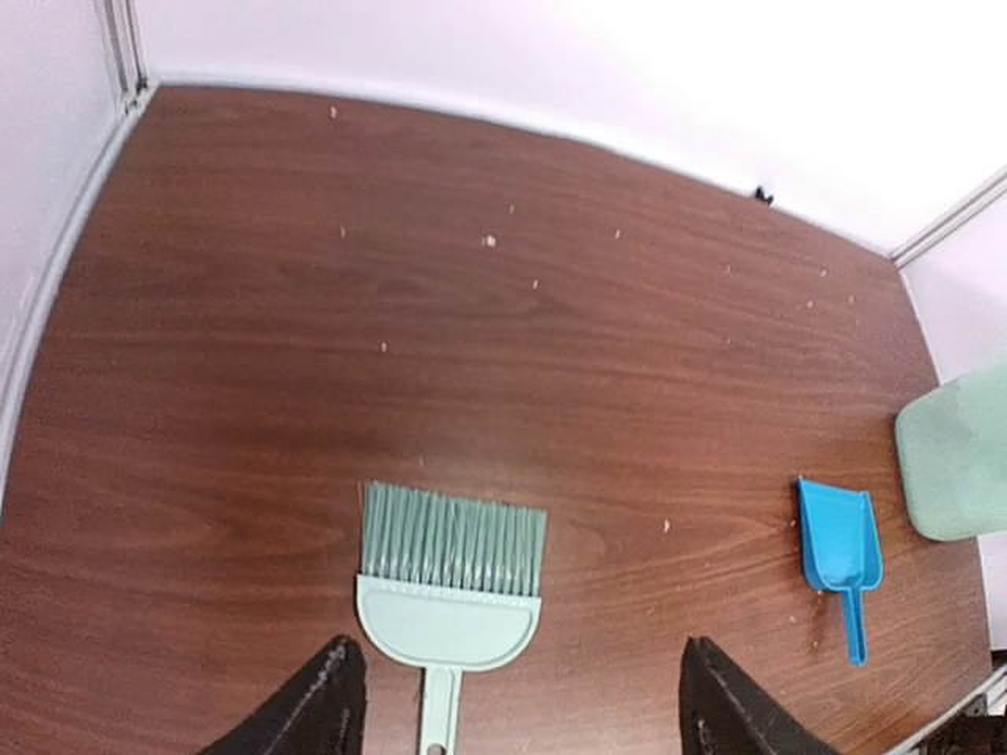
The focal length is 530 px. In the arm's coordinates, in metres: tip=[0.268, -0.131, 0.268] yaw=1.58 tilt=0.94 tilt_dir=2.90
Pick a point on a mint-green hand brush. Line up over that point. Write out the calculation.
Mint-green hand brush: at (449, 604)
Spot straight below the gripper: (397, 648)
Gap right in the picture ≈ 0.031 m
Gap up in the picture ≈ 0.031 m
Picture right, in the arm's axes = (cos(yaw), sin(yaw)) = (cos(1.58), sin(1.58)) = (-0.009, 1.000)
Picture up, in the arm's axes = (-sin(yaw), cos(yaw)) = (-1.000, -0.009)
Move = gap right × picture right + gap up × picture up = 0.031 × (-0.009, 1.000) + 0.031 × (-1.000, -0.009) = (-0.031, 0.031) m
Goal = tip + move = (0.268, -0.131) + (-0.031, 0.031) = (0.237, -0.100) m
Length of the move = √((-0.031)² + 0.031²) = 0.044 m
Lined up before moving (within 0.02 m)? 0.044 ≥ 0.02, so no
